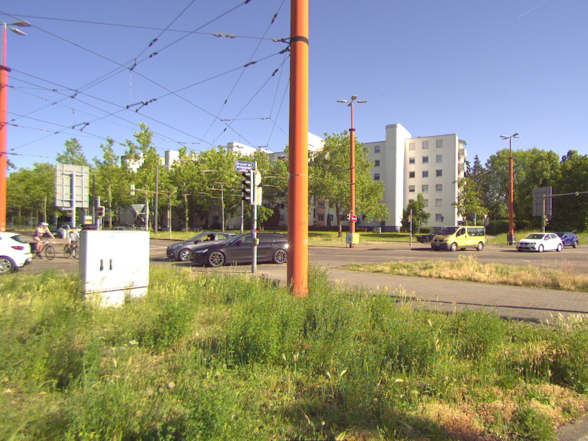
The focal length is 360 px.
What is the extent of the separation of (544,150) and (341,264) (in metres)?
80.4

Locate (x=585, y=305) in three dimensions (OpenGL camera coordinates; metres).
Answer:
(5.67, -1.59, -6.67)

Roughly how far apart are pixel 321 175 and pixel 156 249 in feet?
104

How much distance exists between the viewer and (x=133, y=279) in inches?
290

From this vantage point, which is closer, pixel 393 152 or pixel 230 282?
pixel 230 282

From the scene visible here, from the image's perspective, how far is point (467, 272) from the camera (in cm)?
1105

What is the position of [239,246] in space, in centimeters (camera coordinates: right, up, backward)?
(-235, -109, -1603)

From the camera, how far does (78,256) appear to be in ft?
22.4

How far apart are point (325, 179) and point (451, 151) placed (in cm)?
3079

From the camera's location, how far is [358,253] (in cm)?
2085

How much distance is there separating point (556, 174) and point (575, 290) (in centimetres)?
6187

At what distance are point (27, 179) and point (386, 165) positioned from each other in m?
63.0

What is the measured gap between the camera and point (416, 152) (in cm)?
7129

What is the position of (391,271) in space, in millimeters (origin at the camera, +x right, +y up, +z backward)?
(3413, -1687, -12403)

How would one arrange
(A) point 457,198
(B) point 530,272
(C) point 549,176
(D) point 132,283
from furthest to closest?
(C) point 549,176
(A) point 457,198
(B) point 530,272
(D) point 132,283

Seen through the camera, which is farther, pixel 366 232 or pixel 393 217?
pixel 393 217

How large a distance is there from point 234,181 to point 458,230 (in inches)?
1503

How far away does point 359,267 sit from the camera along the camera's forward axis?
13.3 meters

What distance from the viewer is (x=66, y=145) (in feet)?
190

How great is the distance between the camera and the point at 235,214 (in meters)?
77.7

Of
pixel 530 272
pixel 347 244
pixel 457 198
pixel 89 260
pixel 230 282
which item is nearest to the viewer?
pixel 89 260

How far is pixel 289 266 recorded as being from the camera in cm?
761

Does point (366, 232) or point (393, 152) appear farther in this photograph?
point (393, 152)
